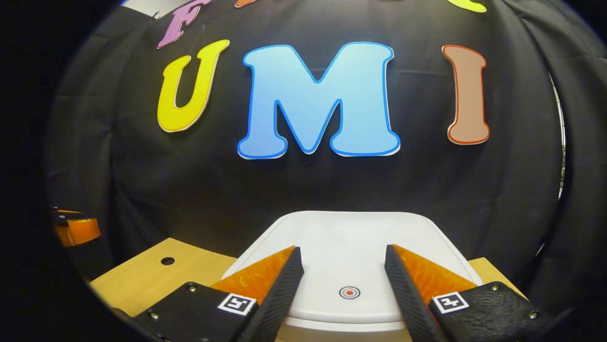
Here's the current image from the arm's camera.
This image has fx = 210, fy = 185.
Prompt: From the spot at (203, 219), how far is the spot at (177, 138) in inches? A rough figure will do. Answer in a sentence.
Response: The distance is about 11 inches.

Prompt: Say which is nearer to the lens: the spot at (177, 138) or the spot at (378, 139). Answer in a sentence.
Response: The spot at (378, 139) is closest.

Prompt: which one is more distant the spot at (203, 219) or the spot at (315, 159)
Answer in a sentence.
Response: The spot at (203, 219) is farther.

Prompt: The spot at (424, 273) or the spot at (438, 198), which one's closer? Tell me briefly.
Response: The spot at (424, 273), I think.

